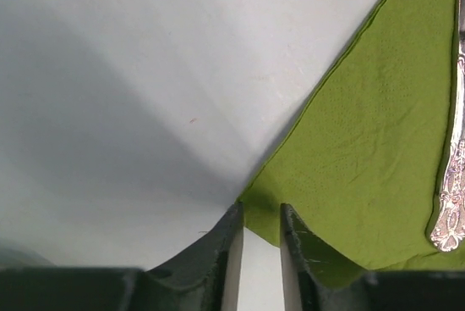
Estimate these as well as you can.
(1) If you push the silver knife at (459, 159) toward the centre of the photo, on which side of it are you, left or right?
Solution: right
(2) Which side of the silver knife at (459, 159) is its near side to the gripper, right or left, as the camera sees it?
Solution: left
